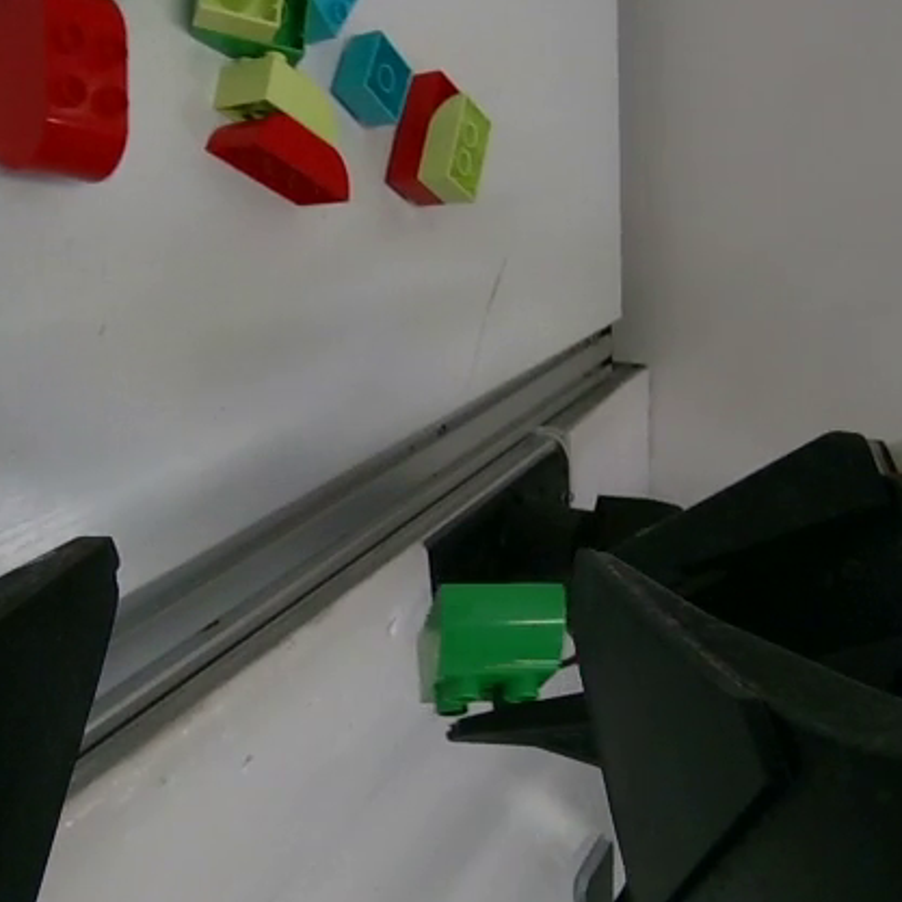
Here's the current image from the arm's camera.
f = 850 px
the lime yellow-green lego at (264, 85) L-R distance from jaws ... left: 0.04 meters
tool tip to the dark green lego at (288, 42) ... 0.29 meters
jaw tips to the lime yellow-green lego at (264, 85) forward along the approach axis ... 0.26 meters
